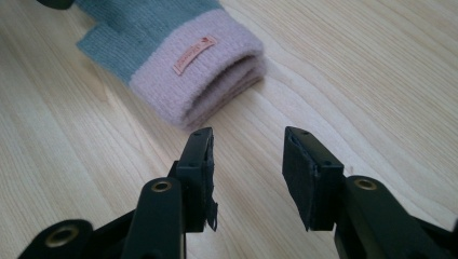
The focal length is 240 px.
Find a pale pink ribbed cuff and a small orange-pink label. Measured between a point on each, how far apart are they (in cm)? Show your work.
Pale pink ribbed cuff: at (186, 95), depth ~ 14.3 cm
Small orange-pink label: at (207, 41), depth ~ 14.7 cm
Difference in the image plane ~ 3.7 cm
Depth difference = 14.7 - 14.3 = 0.4 cm
Total distance = sqrt(difference in the image plane**2 + depth difference**2) = sqrt(3.7**2 + 0.4**2) = 3.7 cm
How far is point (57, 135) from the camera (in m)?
0.175
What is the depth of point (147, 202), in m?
0.061
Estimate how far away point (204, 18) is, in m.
0.157
